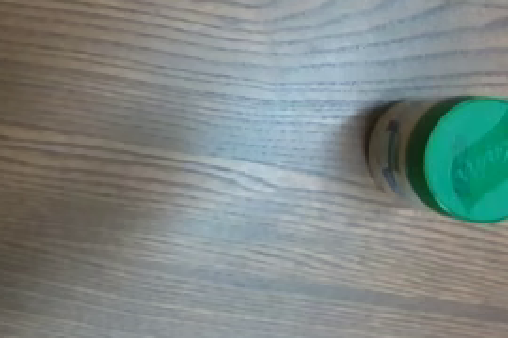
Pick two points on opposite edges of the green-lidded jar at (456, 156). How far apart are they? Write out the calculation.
True span: about 6.0 cm
Opposite edges: (451, 216), (461, 98)
Apparent span = sqrt((461 - 451)^2 + (216 - 98)^2) = 118 px
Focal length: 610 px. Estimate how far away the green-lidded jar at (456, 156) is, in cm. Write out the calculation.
Distance = focal length * true span / apparent span = 610 * 6.0 / 118 = 31.0 cm
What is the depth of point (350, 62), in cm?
38.7
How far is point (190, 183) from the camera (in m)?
0.386
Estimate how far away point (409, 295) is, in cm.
39.8
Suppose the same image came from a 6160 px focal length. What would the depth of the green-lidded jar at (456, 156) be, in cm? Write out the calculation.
Distance = focal length * true span / apparent span = 6160 * 6.0 / 118 = 313.2 cm
